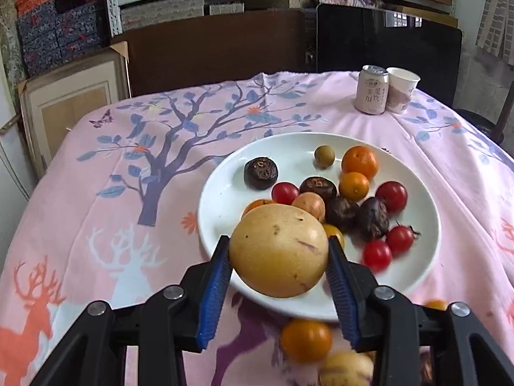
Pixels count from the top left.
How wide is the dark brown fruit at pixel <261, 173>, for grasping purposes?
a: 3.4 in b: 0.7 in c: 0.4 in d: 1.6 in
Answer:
d
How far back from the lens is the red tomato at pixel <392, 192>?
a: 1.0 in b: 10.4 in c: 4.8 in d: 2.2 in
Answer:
b
